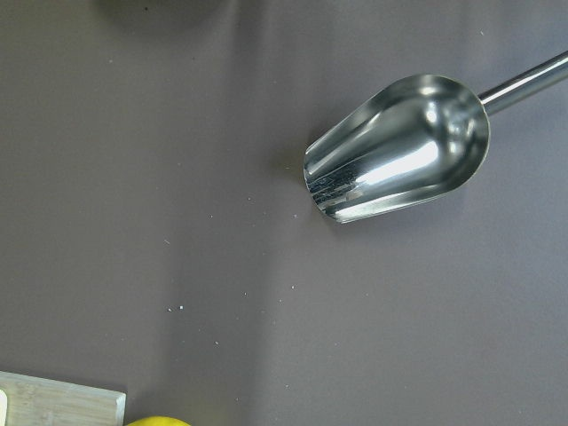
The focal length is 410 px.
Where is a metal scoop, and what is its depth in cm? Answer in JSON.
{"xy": [398, 146], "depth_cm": 32.9}
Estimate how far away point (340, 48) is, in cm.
36.2
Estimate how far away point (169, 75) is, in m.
0.374
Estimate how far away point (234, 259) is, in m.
0.366
